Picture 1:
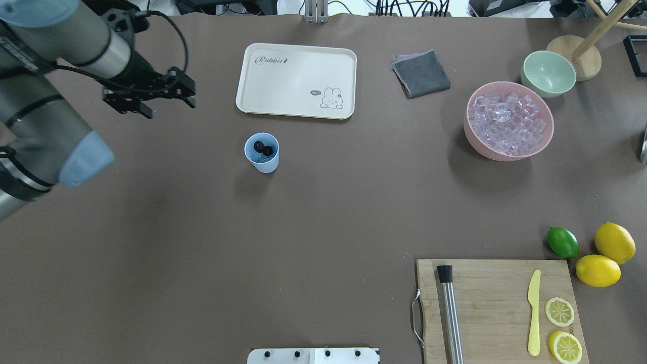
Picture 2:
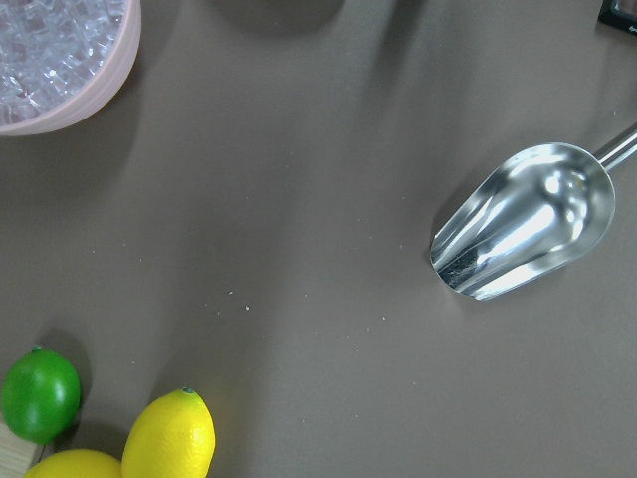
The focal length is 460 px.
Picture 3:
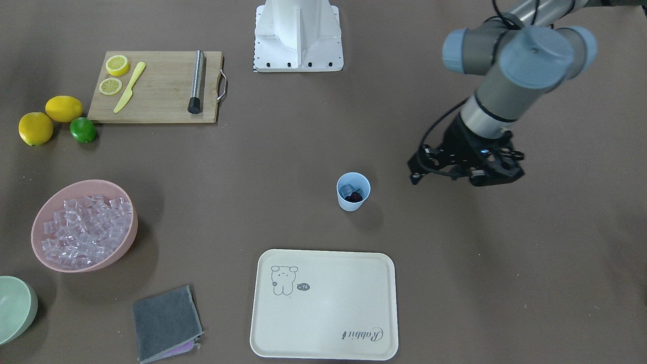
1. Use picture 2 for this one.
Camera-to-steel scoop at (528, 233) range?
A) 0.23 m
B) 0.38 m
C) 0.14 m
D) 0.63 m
B) 0.38 m
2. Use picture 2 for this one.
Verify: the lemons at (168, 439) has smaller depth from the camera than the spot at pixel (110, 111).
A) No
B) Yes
B) Yes
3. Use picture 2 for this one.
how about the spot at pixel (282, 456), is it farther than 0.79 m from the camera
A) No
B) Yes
A) No
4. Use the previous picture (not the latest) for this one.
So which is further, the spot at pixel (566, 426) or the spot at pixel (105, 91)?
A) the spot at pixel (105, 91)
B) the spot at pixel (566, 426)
B) the spot at pixel (566, 426)
